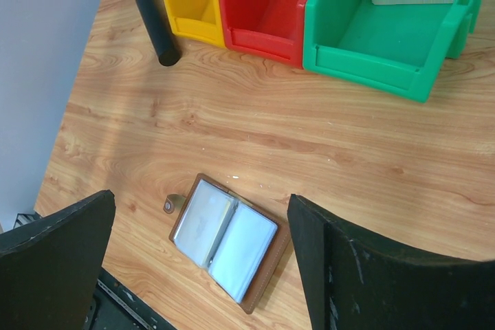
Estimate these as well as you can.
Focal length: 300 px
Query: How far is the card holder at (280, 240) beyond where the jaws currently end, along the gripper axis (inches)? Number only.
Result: 2.1
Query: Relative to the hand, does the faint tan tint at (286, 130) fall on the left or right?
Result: right
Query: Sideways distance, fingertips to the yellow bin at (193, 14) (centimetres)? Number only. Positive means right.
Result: -2.4
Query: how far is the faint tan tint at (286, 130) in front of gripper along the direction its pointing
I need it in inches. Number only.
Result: 6.7
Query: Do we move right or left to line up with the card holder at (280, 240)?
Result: right
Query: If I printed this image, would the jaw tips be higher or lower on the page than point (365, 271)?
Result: Higher
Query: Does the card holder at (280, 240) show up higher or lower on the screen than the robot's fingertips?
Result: Lower
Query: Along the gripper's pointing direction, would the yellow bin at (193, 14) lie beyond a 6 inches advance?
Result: Yes
